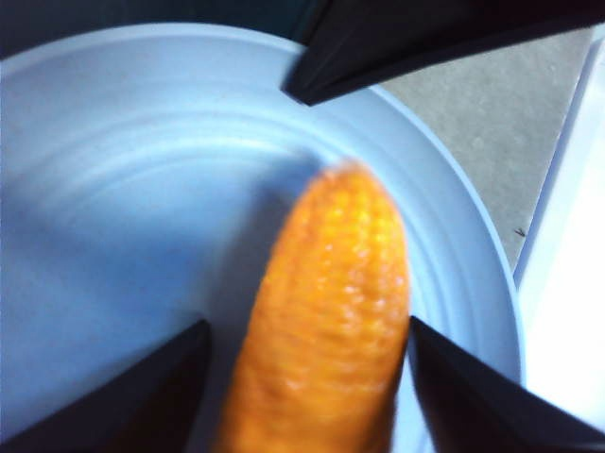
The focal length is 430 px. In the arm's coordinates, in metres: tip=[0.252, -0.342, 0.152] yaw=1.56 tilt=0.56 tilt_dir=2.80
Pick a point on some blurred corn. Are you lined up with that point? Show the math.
Blurred corn: pixel (326, 312)
Spot straight below the gripper: (313, 330)
Error right in the picture ≈ 0.000 m
Error up in the picture ≈ 0.006 m
Picture right, in the arm's axes = (cos(yaw), sin(yaw)) = (cos(1.56), sin(1.56)) = (0.011, 1.000)
Picture up, in the arm's axes = (-sin(yaw), cos(yaw)) = (-1.000, 0.011)
Move = error right * picture right + error up * picture up = 0.000 * (0.011, 1.000) + 0.006 * (-1.000, 0.011) = (-0.006, 0.000) m
Target = tip + move = (0.252, -0.342) + (-0.006, 0.000) = (0.246, -0.342) m
Length of the move = sqrt((-0.006)^2 + 0.000^2) = 0.006 m
Lined up (within 0.02 m)? 0.006 < 0.02, so yes
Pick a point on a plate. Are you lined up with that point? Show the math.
Plate: pixel (114, 189)
Spot straight below the gripper: (313, 330)
Error right in the picture ≈ -0.057 m
Error up in the picture ≈ 0.041 m
Picture right, in the arm's axes = (cos(yaw), sin(yaw)) = (cos(1.56), sin(1.56)) = (0.011, 1.000)
Picture up, in the arm's axes = (-sin(yaw), cos(yaw)) = (-1.000, 0.011)
Move = error right * picture right + error up * picture up = -0.057 * (0.011, 1.000) + 0.041 * (-1.000, 0.011) = (-0.042, -0.057) m
Target = tip + move = (0.252, -0.342) + (-0.042, -0.057) = (0.210, -0.399) m
Length of the move = sqrt((-0.042)^2 + (-0.057)^2) = 0.071 m
Lined up (within 0.02 m)? 0.071 >= 0.02, so no
